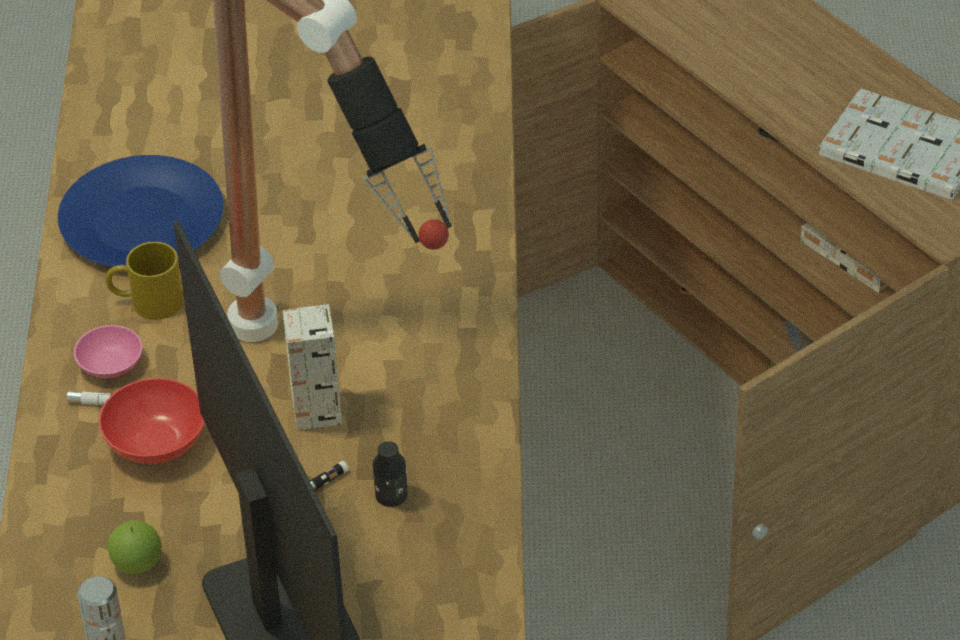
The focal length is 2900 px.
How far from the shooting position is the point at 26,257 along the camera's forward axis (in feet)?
18.78

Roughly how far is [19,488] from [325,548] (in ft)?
2.72

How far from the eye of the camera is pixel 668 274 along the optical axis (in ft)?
17.88

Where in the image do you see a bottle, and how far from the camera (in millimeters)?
(390,475), 4133 millimeters

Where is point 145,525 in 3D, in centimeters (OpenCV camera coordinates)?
(-47.1, 28.9, 408.5)

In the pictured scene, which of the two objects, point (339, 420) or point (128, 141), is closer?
point (339, 420)

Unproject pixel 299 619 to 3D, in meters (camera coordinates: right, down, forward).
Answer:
(-0.242, 0.401, 3.885)

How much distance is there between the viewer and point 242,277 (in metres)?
4.33

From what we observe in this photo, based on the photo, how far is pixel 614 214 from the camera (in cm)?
556.0

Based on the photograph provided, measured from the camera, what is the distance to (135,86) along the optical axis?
4857 mm

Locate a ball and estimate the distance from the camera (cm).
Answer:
(433, 234), 403.8 cm

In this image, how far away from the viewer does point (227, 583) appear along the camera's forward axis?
160.47 inches

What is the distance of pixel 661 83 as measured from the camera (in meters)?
5.23

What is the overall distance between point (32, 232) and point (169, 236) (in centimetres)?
125.1

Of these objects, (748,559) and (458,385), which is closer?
(458,385)

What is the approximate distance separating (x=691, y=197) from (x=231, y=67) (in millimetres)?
1549

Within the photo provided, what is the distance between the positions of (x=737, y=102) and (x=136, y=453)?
4.331 feet

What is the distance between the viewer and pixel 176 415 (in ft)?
14.13

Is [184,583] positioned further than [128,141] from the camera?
No
